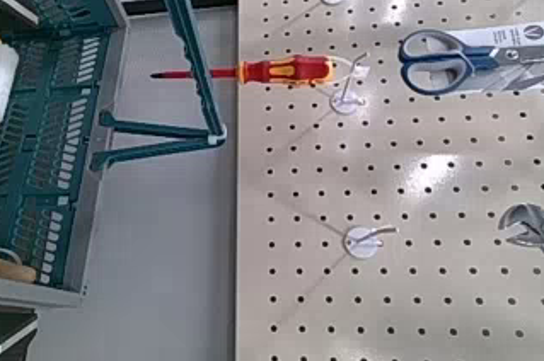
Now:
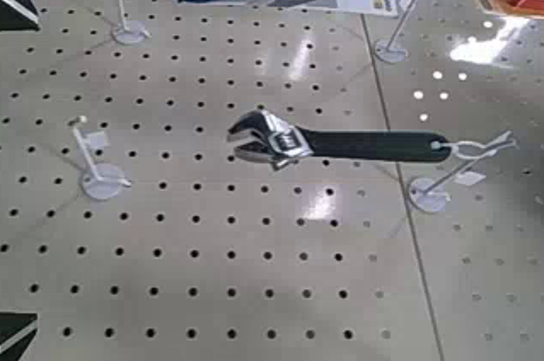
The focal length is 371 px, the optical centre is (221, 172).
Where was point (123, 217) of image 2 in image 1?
[383, 271]
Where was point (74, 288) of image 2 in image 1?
[360, 329]
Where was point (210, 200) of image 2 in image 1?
[451, 254]
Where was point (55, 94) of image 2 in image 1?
[301, 168]
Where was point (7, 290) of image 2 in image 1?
[312, 331]
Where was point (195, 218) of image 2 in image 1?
[442, 270]
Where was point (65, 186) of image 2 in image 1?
[332, 248]
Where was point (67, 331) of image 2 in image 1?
[362, 360]
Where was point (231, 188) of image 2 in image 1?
[467, 242]
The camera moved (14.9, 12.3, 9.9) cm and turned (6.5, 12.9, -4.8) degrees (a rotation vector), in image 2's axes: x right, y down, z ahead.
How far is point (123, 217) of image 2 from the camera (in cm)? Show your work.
In image 1: (383, 271)
Lens distortion: small
With the camera's turn undone = (383, 271) rotated by (-6.5, -12.9, 4.8) degrees = (285, 319)
Parallax in x = 285 − 123 = 162 px
Pixels from centre = 285 − 221 = 64 px
Depth = (focal length × move right − pixels from centre × move ahead) / parallax = (371 × 14.9 − 64 × 9.9) / 162 = (5527.9 − 633.6) / 162 = 4894.3 / 162 = 30.2 cm
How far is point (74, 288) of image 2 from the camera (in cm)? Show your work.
In image 1: (360, 329)
Lens distortion: small
With the camera's turn undone = (360, 329) rotated by (-6.5, -12.9, 4.8) degrees = (261, 379)
Parallax in x = 261 − 74 = 187 px
Pixels from centre = 261 − 221 = 40 px
Depth = (focal length × move right − pixels from centre × move ahead) / parallax = (371 × 14.9 − 40 × 9.9) / 187 = (5527.9 − 396) / 187 = 5131.9 / 187 = 27.4 cm
